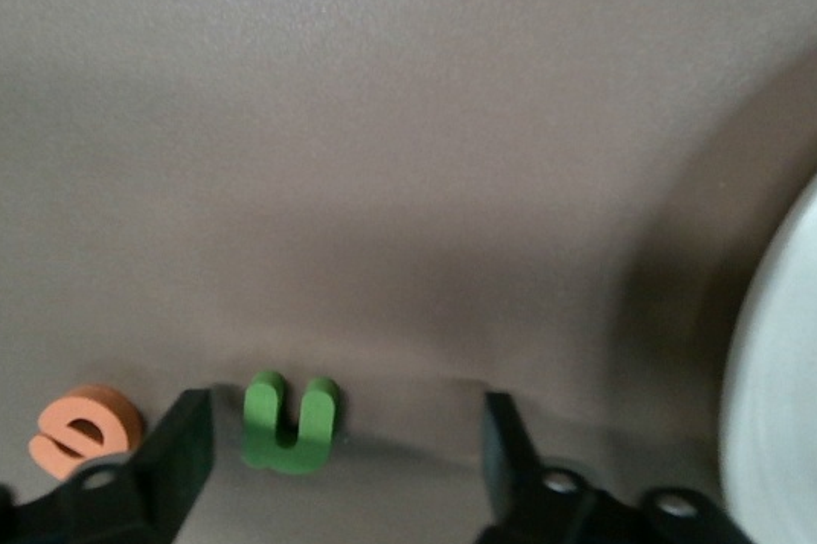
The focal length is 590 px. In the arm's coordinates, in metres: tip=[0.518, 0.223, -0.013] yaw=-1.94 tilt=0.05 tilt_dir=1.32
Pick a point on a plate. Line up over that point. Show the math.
Plate: at (799, 406)
Where the gripper would land: (352, 418)
Offset right in the picture ≈ 0.109 m
Offset up in the picture ≈ 0.012 m
Picture right, in the arm's axes = (cos(yaw), sin(yaw)) = (cos(-1.94), sin(-1.94)) = (-0.361, -0.933)
Picture up, in the arm's axes = (-sin(yaw), cos(yaw)) = (0.933, -0.361)
Move = offset right × picture right + offset up × picture up = 0.109 × (-0.361, -0.933) + 0.012 × (0.933, -0.361) = (-0.028, -0.106) m
New position = tip + move = (0.518, 0.223) + (-0.028, -0.106) = (0.490, 0.117) m
Length of the move = √((-0.028)² + (-0.106)²) = 0.110 m
Already lined up (within 0.02 m)? 0.110 ≥ 0.02, so no
